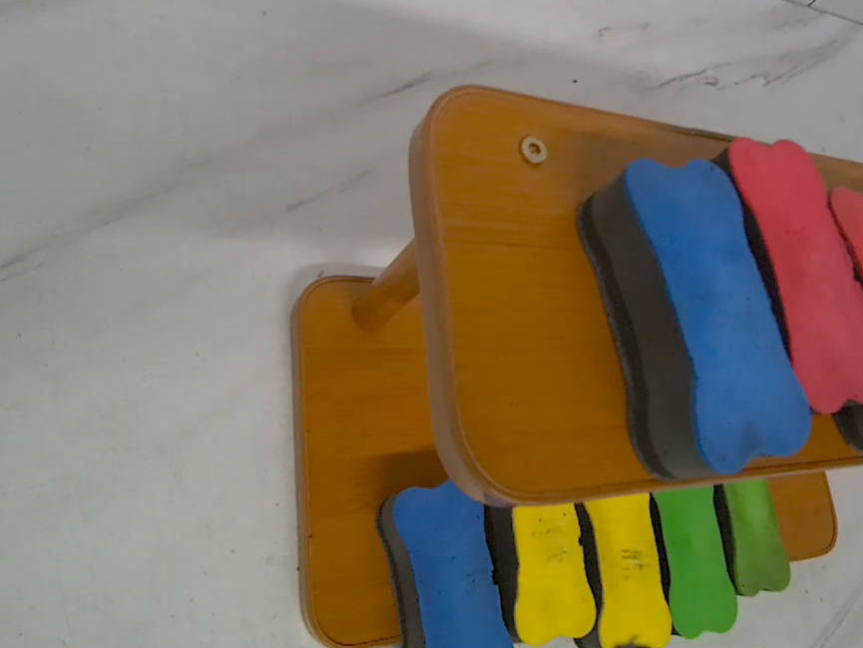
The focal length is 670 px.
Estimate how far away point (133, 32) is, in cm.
28.9
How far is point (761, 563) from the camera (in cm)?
31.2
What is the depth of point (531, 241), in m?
0.165
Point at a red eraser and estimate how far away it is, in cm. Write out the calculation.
Location: (837, 348)
Edges: (769, 145), (854, 402)
Span in pixels = √((854 - 769)² + (402 - 145)²) = 271 px
True span ≈ 6.8 cm
Depth = focal length · true span / span in pixels = 670 · 6.8 / 271 = 16.8 cm
